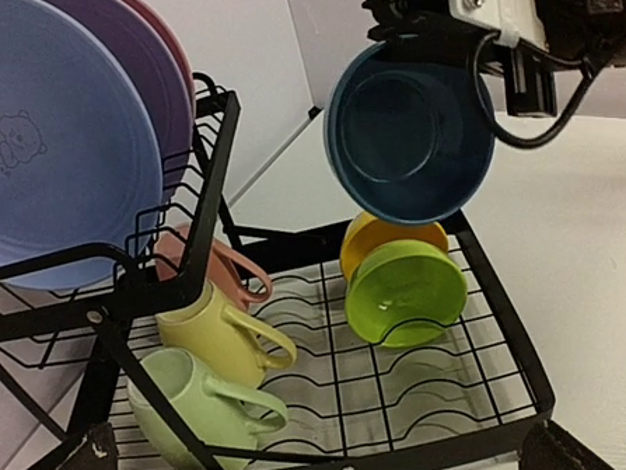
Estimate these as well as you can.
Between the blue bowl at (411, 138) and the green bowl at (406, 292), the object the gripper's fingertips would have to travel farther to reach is the green bowl.
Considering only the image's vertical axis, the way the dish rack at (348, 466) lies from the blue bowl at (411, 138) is down.
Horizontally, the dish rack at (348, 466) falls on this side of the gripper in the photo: right
